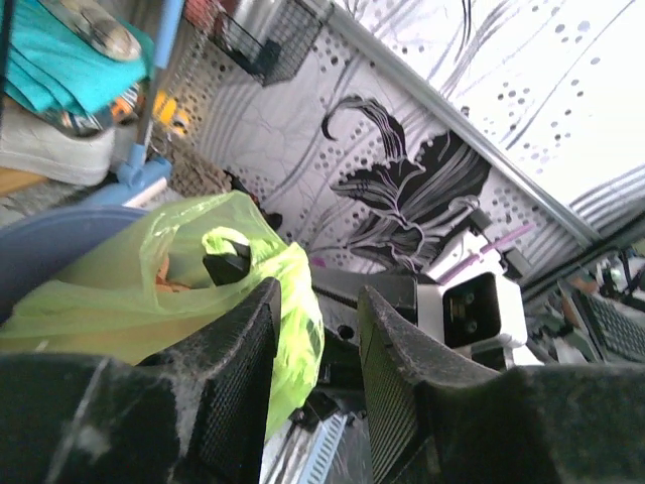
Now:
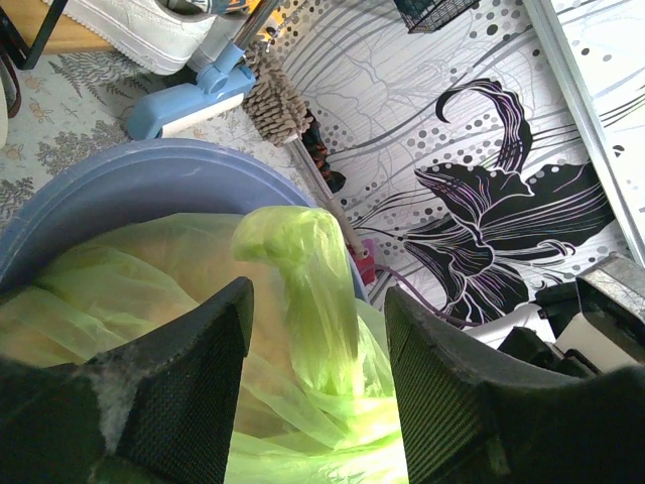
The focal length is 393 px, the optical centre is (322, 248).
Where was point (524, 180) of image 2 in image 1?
[413, 161]
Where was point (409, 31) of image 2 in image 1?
[265, 85]
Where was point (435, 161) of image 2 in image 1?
[342, 174]
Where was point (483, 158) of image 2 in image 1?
[375, 157]
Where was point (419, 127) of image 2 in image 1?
[318, 152]
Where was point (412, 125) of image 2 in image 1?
[312, 152]
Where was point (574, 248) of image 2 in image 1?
[477, 198]
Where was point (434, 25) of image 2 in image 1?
[290, 73]
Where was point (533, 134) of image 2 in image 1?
[401, 123]
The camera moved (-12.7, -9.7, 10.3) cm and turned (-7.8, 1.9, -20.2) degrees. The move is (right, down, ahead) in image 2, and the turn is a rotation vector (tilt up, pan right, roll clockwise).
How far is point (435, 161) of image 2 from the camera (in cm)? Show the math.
Same point in image 1: (342, 174)
Lens distortion: small
With the camera's turn undone = (342, 174) rotated by (7.8, -1.9, 20.2) degrees = (364, 128)
Shift in x = 364 − 435 = -71 px
Pixels from centre = 364 − 322 = 42 px
Depth = (focal length × move right − pixels from centre × move ahead) ÷ shift = (393 × (-12.7) − 42 × 10.3) ÷ (-71) = (-4991.1 − 432.6) ÷ (-71) = -5423.7 ÷ (-71) = 76.4 cm
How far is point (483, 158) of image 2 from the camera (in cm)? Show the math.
Same point in image 1: (375, 157)
Lens distortion: small
With the camera's turn undone = (375, 157) rotated by (7.8, -1.9, 20.2) degrees = (402, 123)
Shift in x = 402 − 483 = -81 px
Pixels from centre = 402 − 322 = 80 px
Depth = (focal length × move right − pixels from centre × move ahead) ÷ shift = (393 × (-12.7) − 80 × 10.3) ÷ (-81) = (-4991.1 − 824) ÷ (-81) = -5815.1 ÷ (-81) = 71.8 cm
